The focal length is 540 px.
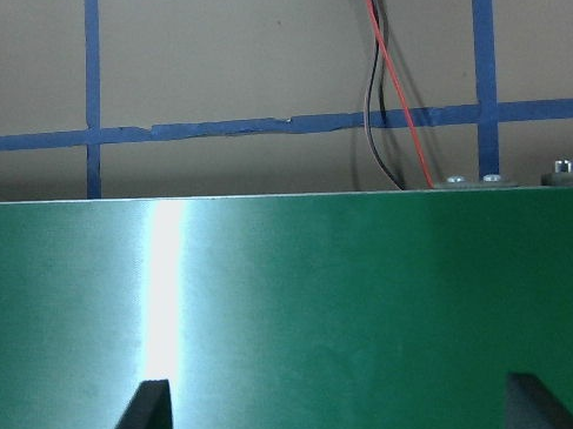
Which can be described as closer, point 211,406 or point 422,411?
point 422,411

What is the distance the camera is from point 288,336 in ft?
0.798

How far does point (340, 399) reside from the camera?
236mm

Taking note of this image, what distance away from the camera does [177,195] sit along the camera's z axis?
332 millimetres

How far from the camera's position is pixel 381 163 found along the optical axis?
0.279 meters

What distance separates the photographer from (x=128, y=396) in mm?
265

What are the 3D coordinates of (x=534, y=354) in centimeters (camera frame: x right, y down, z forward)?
(9.8, 5.5, 21.5)

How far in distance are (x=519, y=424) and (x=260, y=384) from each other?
132 mm

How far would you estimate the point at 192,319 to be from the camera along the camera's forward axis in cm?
25.6

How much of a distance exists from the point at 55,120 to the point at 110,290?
0.146 meters

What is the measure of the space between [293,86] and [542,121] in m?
0.134

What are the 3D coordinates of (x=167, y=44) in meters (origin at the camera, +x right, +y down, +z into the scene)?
(-0.073, -0.104, 0.330)

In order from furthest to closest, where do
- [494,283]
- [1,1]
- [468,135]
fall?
1. [1,1]
2. [468,135]
3. [494,283]

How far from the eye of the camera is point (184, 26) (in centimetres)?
32.7

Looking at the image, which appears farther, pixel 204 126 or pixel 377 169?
pixel 204 126

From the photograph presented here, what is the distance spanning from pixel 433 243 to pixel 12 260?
8.32 inches

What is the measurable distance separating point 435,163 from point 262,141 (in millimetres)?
98

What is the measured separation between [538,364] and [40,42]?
0.344 metres

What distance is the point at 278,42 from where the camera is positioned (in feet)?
1.017

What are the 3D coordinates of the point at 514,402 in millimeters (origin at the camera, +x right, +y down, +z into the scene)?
(59, 48, 141)

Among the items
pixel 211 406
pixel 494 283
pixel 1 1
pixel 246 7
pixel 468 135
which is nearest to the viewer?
pixel 494 283

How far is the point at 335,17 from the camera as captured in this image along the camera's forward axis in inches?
11.80

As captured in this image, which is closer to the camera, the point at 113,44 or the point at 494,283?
the point at 494,283
